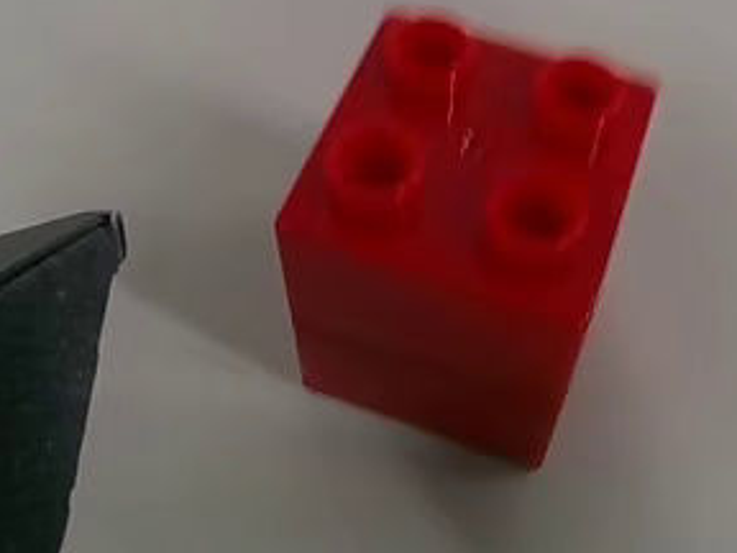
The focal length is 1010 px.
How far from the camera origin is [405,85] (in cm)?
10.9

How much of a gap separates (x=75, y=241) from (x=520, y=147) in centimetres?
4.7

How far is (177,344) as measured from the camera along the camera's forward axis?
13.3 cm

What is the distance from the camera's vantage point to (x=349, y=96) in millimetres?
111

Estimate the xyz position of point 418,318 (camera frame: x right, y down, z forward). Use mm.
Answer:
(5, 4, 109)

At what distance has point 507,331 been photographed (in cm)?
10.4

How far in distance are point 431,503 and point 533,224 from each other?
0.132ft

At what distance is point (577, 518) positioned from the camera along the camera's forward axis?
12.2 cm

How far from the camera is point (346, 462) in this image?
0.418ft

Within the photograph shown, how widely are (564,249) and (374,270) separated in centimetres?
1.9

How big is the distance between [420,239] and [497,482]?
0.037 meters

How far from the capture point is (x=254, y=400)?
0.131m

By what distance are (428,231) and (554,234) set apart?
0.50 inches

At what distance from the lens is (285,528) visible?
0.403 feet

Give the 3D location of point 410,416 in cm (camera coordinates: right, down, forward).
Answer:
(0.5, 1.7, 12.7)

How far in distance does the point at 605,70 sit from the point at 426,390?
42 mm

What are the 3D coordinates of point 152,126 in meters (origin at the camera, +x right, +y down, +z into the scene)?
(-0.032, -0.022, 0.149)

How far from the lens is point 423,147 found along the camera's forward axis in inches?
4.30
